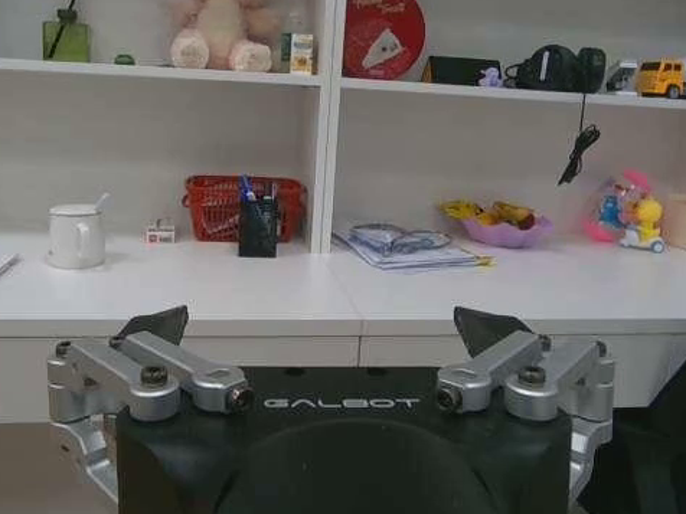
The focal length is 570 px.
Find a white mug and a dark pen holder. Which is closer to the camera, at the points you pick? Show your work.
White mug: at (78, 238), depth ≈ 92.9 cm
Dark pen holder: at (258, 235), depth ≈ 106.4 cm
Depths: 92.9 < 106.4
Closer to the camera: white mug
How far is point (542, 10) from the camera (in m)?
1.343
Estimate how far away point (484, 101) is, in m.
1.361
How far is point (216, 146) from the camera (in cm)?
129.7
